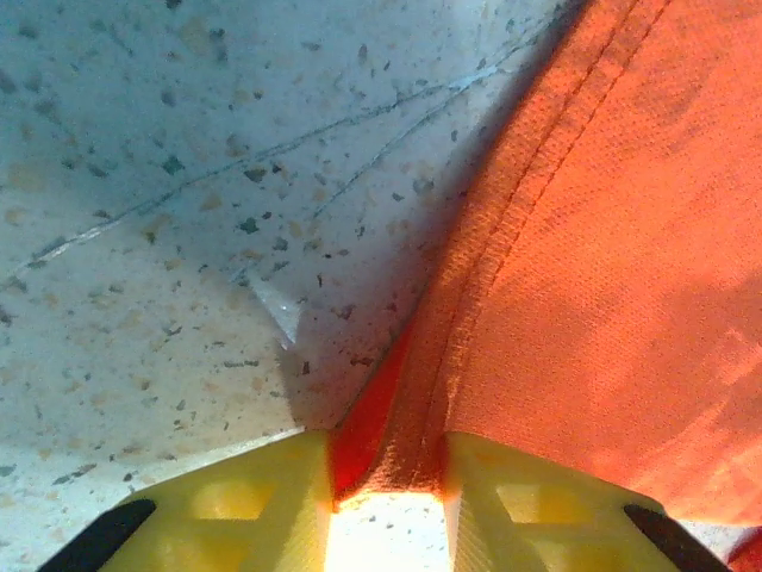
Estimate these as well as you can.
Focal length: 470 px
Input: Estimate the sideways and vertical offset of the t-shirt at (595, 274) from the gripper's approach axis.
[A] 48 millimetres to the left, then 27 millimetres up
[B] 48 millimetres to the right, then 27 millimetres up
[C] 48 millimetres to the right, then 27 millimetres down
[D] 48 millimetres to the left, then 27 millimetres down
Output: B
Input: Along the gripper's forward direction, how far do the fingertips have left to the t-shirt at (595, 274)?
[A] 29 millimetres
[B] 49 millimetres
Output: A
